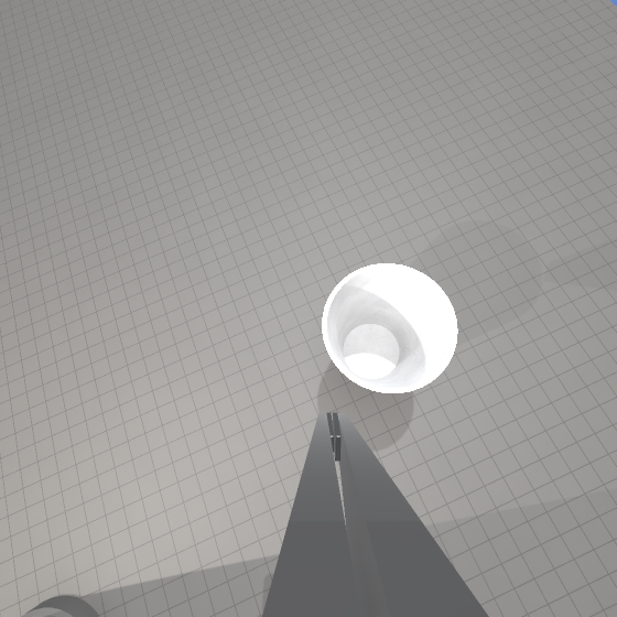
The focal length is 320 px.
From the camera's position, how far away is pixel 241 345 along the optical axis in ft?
1.062

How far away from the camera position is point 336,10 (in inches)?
17.35

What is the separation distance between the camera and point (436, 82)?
0.393m

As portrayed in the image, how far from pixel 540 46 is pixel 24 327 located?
681 millimetres

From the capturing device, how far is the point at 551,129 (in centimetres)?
36.1

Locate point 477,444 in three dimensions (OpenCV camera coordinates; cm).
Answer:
(14.7, 11.8, 28.1)

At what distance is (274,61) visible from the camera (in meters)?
0.425

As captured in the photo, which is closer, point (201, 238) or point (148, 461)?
point (148, 461)

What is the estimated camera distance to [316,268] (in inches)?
13.37

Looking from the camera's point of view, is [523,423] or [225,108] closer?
[523,423]

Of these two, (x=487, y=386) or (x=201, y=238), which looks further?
(x=201, y=238)

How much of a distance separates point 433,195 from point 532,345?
0.180 meters

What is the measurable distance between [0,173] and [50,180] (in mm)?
73

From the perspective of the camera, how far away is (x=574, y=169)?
1.134ft

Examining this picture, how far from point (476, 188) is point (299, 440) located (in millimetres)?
318

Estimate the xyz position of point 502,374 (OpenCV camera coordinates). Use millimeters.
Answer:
(178, 60, 295)

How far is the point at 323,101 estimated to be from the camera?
0.399m
